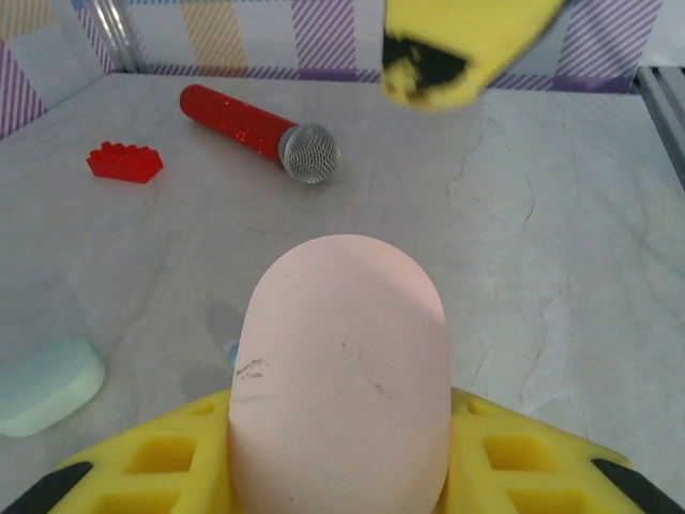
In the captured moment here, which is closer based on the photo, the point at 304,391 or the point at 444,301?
the point at 304,391

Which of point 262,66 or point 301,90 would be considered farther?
point 262,66

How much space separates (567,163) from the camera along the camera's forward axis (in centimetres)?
37.2

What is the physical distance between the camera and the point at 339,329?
0.078 meters

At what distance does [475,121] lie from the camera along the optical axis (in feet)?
1.439

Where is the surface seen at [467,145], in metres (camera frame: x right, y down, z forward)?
(0.127, -0.110, 0.406)

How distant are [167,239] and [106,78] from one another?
43.3 centimetres

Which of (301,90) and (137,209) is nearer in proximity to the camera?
(137,209)

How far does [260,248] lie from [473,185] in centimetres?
18.7

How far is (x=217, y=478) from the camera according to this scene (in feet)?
0.197

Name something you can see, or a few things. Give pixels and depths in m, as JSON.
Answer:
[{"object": "red microphone", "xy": [257, 123], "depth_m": 0.395}, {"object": "pink case", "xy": [343, 321], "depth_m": 0.079}, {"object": "red block", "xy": [125, 163], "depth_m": 0.398}]

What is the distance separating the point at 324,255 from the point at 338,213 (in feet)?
0.859

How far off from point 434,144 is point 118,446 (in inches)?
15.66

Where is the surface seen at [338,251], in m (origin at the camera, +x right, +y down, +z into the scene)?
(0.000, -0.002, 0.087)

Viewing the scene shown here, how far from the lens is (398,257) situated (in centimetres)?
8.6

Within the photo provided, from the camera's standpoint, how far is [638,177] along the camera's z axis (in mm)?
350

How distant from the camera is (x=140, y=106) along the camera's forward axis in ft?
1.762

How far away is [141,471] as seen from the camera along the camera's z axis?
2.51 inches
